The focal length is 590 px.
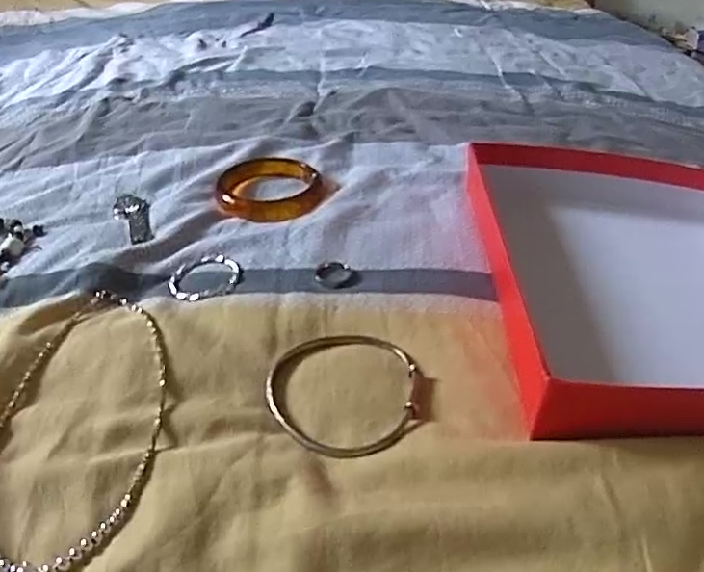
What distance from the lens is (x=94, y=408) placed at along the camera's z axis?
0.788ft

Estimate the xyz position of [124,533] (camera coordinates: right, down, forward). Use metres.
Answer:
(-0.084, 0.089, 0.193)

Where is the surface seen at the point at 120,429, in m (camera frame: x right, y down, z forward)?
(-0.098, 0.059, 0.232)

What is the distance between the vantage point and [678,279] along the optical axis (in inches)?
13.01

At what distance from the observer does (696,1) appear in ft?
5.594

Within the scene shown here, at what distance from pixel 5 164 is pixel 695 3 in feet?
7.230

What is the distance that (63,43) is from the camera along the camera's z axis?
100.7 centimetres

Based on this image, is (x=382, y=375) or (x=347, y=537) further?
(x=382, y=375)

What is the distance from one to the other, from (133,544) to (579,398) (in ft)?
0.585

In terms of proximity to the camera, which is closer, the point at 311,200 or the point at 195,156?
the point at 311,200

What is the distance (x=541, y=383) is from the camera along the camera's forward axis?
8.66 inches

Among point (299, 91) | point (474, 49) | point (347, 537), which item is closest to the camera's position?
point (347, 537)

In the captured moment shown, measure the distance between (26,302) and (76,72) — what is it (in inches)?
23.72

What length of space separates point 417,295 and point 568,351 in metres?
0.083

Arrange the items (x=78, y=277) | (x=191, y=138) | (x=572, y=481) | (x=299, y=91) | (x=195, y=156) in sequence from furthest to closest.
(x=299, y=91) > (x=191, y=138) > (x=195, y=156) > (x=78, y=277) > (x=572, y=481)

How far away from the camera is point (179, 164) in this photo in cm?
44.6

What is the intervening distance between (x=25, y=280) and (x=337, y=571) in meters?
0.260

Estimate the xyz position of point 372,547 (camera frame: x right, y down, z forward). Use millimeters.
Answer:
(8, 90, 191)

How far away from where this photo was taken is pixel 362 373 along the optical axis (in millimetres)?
266

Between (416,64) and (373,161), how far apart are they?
33.1 cm

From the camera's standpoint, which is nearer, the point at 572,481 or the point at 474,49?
the point at 572,481

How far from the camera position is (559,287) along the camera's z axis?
0.318 m

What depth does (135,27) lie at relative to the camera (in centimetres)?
104.7
